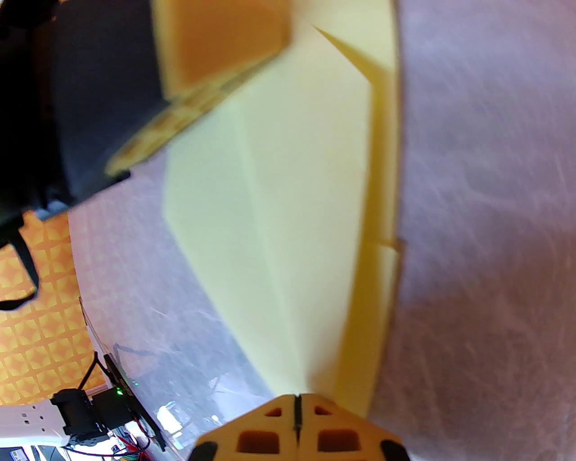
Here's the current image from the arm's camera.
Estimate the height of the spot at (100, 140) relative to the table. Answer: It's 50mm up.
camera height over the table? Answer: The camera is at 67mm.
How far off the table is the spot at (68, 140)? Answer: It's 58mm up.
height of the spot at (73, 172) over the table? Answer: Its height is 57mm.
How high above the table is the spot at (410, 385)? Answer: Its height is 0mm.
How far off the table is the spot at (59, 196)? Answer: Its height is 60mm.
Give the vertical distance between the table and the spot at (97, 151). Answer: Its height is 51mm.
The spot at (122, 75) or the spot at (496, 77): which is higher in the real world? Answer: It's the spot at (122, 75).
